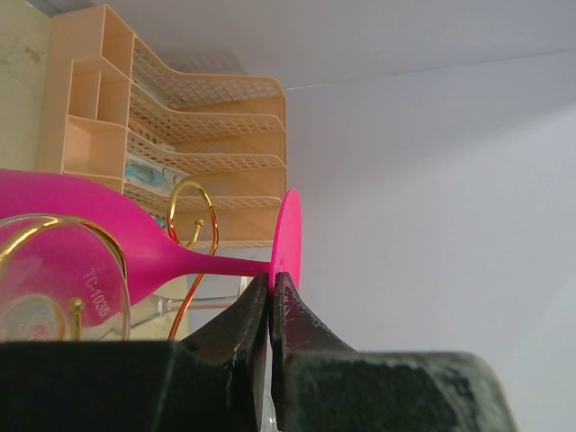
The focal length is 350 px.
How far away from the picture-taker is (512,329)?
2.525ft

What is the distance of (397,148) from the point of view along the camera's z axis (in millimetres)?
809

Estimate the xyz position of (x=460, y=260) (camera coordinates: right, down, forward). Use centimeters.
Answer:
(37.9, 9.4, 78.7)

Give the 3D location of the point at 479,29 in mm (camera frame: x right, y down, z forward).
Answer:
(349, -355, 647)

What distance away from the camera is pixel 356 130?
827 mm

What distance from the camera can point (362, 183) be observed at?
0.825 meters

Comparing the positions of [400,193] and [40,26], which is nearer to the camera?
[40,26]

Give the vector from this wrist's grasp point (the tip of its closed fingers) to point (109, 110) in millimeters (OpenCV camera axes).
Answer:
(-265, -187, 370)

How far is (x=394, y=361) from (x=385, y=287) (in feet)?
2.699

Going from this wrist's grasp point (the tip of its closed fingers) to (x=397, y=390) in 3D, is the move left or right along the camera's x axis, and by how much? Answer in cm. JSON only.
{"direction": "right", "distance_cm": 1.8}

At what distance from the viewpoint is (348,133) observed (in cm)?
83.0

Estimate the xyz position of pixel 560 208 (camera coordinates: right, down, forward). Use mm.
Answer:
(577, -23, 746)

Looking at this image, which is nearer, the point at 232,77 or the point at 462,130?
the point at 232,77

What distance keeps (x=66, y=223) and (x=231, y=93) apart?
661 millimetres

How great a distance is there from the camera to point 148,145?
0.587 metres

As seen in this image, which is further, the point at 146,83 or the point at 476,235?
the point at 476,235

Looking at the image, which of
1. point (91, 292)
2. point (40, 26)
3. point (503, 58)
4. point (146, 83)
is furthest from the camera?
point (503, 58)

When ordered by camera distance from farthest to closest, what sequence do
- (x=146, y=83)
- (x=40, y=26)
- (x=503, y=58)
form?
(x=503, y=58)
(x=146, y=83)
(x=40, y=26)

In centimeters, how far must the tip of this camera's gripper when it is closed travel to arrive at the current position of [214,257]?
3.0

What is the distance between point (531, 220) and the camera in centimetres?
75.8

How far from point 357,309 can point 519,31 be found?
65.6 cm

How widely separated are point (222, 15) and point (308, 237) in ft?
1.617

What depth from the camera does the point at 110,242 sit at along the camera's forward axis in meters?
0.138

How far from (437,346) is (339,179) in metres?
0.448

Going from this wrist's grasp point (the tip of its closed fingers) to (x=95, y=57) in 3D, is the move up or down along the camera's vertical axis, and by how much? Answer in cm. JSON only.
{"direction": "up", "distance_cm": 24.9}

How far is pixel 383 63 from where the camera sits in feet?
2.480

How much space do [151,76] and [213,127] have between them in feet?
0.473
